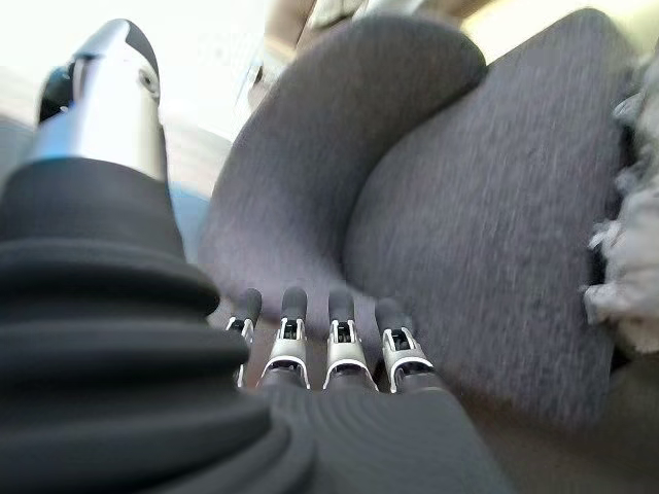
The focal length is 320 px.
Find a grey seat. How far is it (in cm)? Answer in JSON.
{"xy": [406, 170], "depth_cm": 72.3}
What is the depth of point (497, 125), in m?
0.516
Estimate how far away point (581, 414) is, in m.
0.383
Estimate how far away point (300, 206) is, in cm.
86.8
